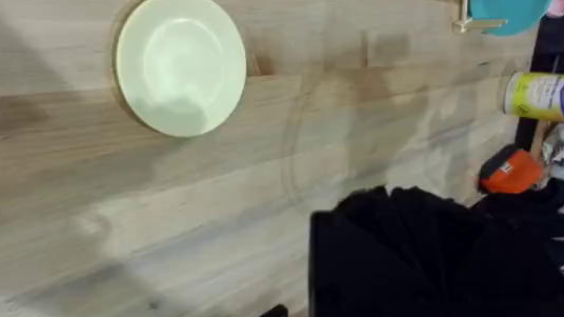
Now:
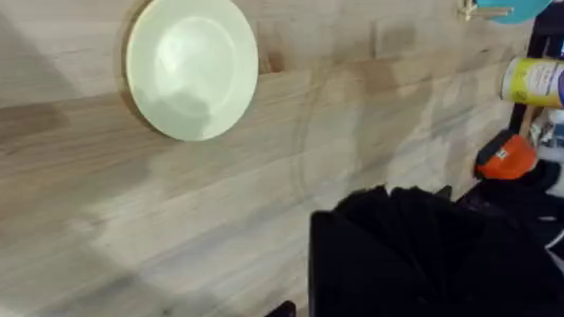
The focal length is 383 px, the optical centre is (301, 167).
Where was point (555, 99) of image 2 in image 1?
[557, 112]
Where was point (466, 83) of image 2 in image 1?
[465, 95]
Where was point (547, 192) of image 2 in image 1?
[560, 210]
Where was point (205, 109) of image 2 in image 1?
[192, 107]
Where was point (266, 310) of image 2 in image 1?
[257, 312]
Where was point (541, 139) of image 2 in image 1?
[553, 158]
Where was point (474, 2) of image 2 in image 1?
[468, 15]
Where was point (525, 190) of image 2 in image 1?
[536, 208]
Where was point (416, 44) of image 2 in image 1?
[409, 54]
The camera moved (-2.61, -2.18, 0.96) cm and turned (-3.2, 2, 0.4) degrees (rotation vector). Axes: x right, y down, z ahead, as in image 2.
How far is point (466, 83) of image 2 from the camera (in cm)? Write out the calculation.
In image 1: (465, 95)
Lens distortion: small
With the camera's turn undone = (465, 95) rotated by (3.2, -2, -0.4) degrees = (451, 73)
Disparity in x = 451 − 466 = -15 px
Pixels from centre = 451 − 301 = 150 px
Depth = (focal length × move right − pixels from centre × move ahead) / disparity = (383 × (-2.61) − 150 × 0.96) / (-15) = (-999.63 − 144) / (-15) = -1143.63 / (-15) = 76.2 cm
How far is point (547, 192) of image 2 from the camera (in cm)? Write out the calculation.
In image 1: (560, 210)
Lens distortion: small
With the camera's turn undone = (560, 210) rotated by (3.2, -2, -0.4) degrees = (540, 186)
Disparity in x = 540 − 547 = -7 px, too small to triangulate
Depth ≈ 164.2 cm
